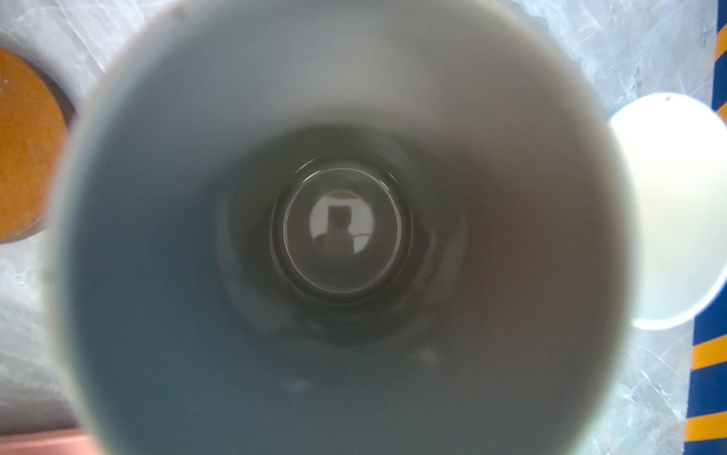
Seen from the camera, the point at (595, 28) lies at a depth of 21.6 centimetres.
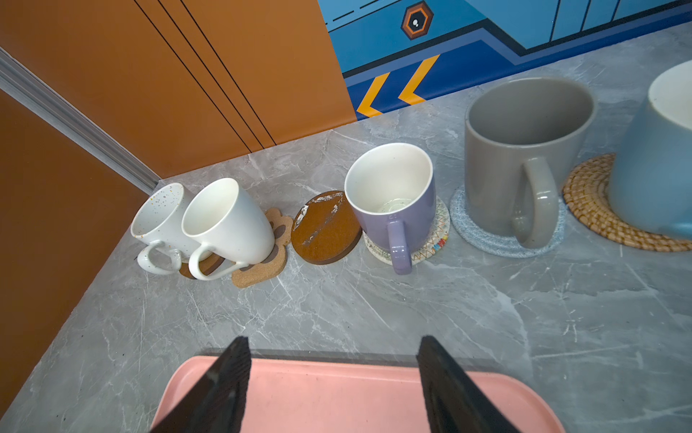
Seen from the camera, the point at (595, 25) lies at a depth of 35.7 centimetres.
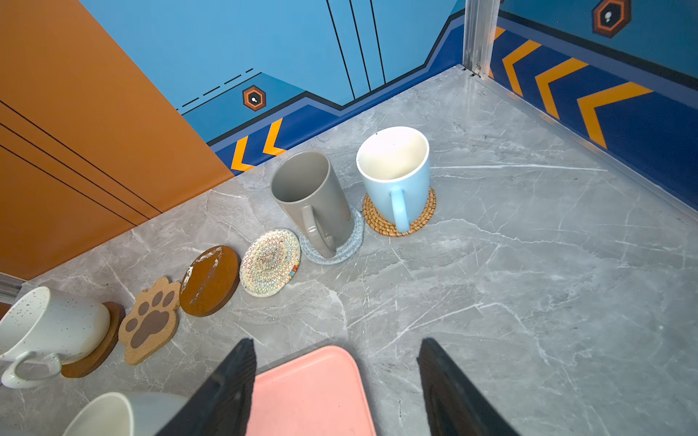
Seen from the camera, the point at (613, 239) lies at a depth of 26.3 centimetres.
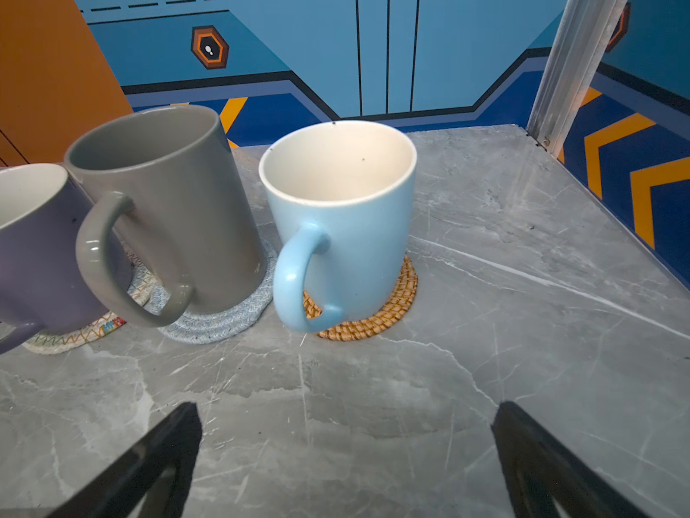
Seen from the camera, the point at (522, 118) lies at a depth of 42.8 centimetres.
